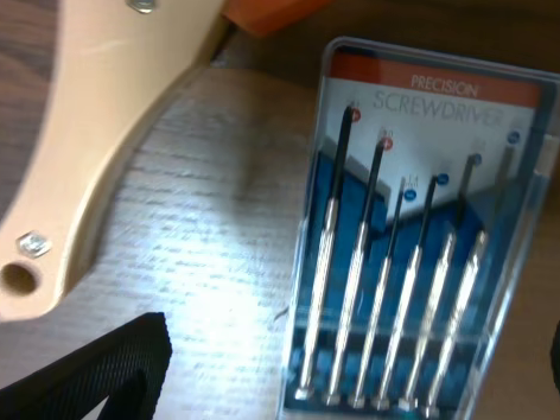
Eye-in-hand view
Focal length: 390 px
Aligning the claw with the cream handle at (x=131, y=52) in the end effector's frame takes 5.1 centimeters left and 6.6 centimeters up.
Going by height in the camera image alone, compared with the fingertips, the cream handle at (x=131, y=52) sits higher.
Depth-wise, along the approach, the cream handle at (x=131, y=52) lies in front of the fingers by 2.9 centimeters.
